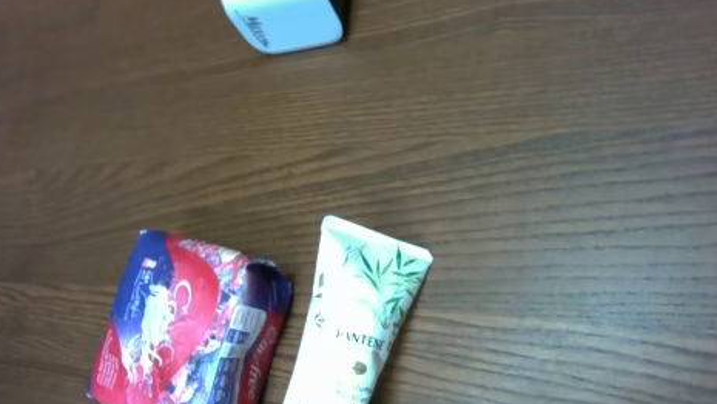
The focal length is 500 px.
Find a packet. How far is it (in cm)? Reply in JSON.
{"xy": [202, 298], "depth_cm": 32.6}
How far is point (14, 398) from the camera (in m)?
0.47
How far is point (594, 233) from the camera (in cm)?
29.9
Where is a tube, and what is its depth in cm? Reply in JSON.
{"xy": [370, 270], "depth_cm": 30.4}
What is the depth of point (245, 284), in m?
0.32
